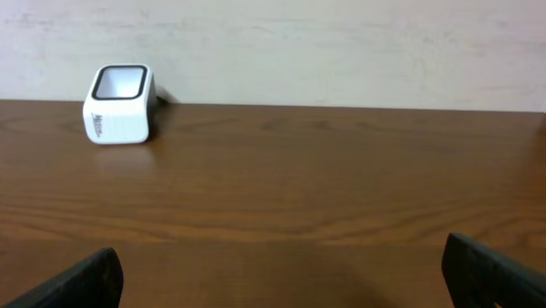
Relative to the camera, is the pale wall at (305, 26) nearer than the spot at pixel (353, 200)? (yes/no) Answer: No.
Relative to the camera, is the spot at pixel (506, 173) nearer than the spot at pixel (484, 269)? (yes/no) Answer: No.
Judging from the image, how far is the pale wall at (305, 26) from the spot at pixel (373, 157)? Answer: 25 centimetres or so.
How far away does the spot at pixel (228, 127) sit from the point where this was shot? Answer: That's 54 centimetres.
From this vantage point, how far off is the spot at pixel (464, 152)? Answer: Its depth is about 50 centimetres.
